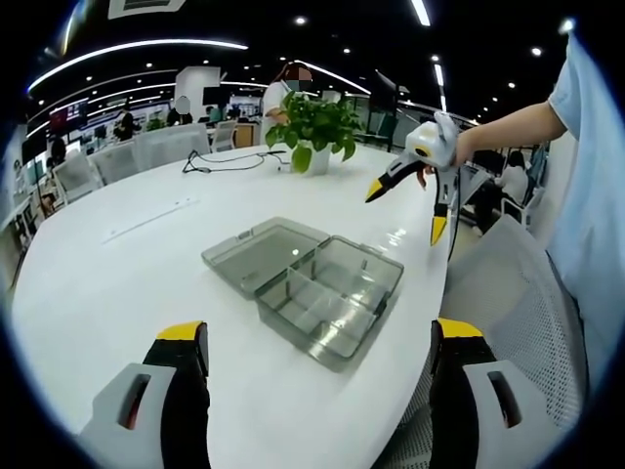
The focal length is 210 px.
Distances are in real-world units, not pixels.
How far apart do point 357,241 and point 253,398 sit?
12.32 inches

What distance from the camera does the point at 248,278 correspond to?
235 mm

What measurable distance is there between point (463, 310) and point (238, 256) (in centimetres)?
34.4

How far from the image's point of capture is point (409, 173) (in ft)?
1.089

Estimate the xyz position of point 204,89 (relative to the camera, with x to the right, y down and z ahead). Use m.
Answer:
(-1.961, -2.496, 2.524)

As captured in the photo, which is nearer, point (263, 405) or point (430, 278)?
point (263, 405)

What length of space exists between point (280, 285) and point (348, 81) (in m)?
5.722

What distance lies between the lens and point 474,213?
231.9cm

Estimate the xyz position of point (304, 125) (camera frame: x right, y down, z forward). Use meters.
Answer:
(-0.044, -0.354, 0.612)

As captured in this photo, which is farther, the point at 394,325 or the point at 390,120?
the point at 390,120

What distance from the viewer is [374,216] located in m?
0.488

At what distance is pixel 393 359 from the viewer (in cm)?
18.7

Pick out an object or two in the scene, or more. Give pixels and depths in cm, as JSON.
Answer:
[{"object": "box", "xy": [327, 298], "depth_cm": 25.8}]

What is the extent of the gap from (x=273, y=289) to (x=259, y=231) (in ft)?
0.435

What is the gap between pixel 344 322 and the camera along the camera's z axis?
228 mm

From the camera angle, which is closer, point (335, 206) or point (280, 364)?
point (280, 364)

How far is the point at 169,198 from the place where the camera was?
1.512 feet

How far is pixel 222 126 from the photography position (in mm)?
2266
